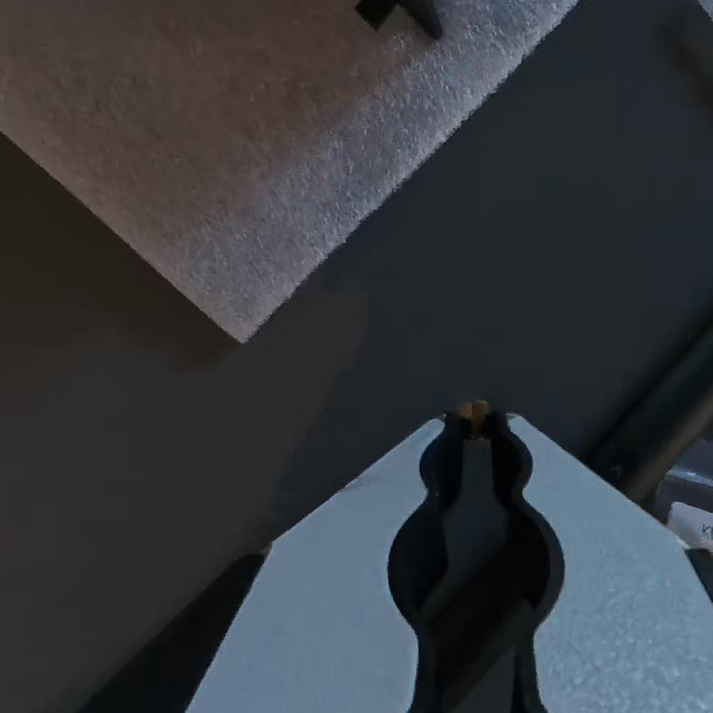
**What's the distance to pixel (453, 363) from the camera position?
A) 70 cm
B) 16 cm
C) 33 cm
D) 7 cm**
B

**What's the distance to pixel (703, 344) from the camera position?
A) 2 cm
B) 3 cm
C) 7 cm
D) 15 cm**
D

**What's the distance to pixel (163, 260) from the camera position?
A) 8 cm
B) 67 cm
C) 33 cm
D) 16 cm**
D

**What's the distance to pixel (369, 555) from the camera position?
A) 6 cm
B) 9 cm**
B

**What's the distance to pixel (438, 443) from the camera position?
A) 12 cm
B) 6 cm**
A

**What's the distance to pixel (311, 230) from the camera position?
A) 3 cm
B) 5 cm
C) 16 cm
D) 9 cm**
C

**What's the camera depth reading for pixel (358, 324)?
A) 16 cm
B) 4 cm
C) 8 cm
D) 31 cm**
A

